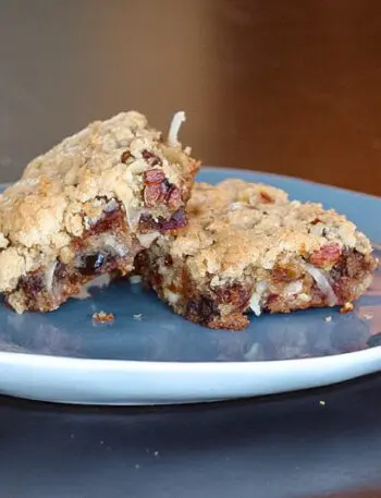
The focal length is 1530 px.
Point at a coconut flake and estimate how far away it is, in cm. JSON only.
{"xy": [322, 283], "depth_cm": 47.3}
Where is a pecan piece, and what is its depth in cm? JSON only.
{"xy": [326, 255], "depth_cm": 47.0}
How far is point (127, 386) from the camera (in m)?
0.412
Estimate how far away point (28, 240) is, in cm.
46.4
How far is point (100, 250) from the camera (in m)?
0.472
